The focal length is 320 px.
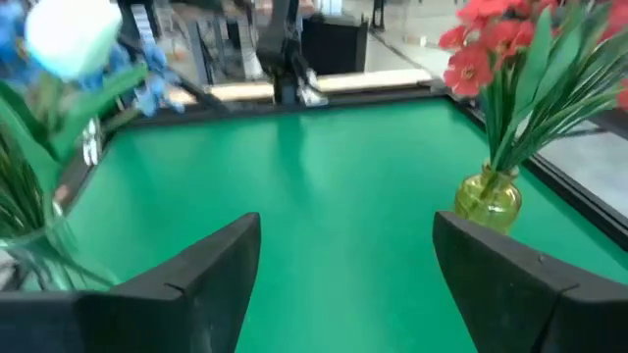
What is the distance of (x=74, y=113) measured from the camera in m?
0.185

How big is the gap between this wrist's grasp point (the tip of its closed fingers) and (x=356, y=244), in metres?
0.310

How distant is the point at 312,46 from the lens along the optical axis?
248.1 cm

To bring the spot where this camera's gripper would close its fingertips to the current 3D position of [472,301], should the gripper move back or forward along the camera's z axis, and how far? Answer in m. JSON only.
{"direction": "back", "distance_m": 0.025}

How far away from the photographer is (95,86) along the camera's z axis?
0.181 m

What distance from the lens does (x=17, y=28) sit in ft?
0.572

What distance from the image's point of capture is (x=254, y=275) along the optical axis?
0.098 metres

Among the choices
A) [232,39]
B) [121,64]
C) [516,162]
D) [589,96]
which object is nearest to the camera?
[121,64]

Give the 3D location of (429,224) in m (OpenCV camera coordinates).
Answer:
(0.159, 0.067, 0.433)

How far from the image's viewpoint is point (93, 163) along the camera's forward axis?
558 mm

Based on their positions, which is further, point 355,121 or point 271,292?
point 355,121

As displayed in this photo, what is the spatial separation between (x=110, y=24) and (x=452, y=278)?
7.56 inches

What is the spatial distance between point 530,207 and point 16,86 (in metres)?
0.555

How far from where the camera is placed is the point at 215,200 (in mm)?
479

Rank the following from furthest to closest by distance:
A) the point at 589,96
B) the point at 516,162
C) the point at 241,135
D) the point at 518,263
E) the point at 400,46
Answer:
the point at 400,46
the point at 241,135
the point at 516,162
the point at 589,96
the point at 518,263

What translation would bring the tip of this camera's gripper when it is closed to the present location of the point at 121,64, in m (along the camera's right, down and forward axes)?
(-0.123, -0.084, 0.077)

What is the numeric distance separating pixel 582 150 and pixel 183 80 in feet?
7.754

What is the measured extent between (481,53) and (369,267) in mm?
255

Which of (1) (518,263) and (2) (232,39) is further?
(2) (232,39)

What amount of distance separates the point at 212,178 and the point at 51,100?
344mm

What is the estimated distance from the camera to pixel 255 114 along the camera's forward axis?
675 mm

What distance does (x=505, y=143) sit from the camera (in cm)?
28.8

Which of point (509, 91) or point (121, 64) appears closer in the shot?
point (121, 64)

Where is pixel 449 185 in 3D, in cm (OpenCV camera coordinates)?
(21.4, 1.7, 49.4)

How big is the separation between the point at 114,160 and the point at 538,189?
0.704m

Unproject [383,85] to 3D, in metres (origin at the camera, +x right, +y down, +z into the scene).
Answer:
(0.169, -0.213, 0.762)

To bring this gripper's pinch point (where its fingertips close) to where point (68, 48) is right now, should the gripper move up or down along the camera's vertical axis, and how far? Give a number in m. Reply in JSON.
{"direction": "up", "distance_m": 0.079}
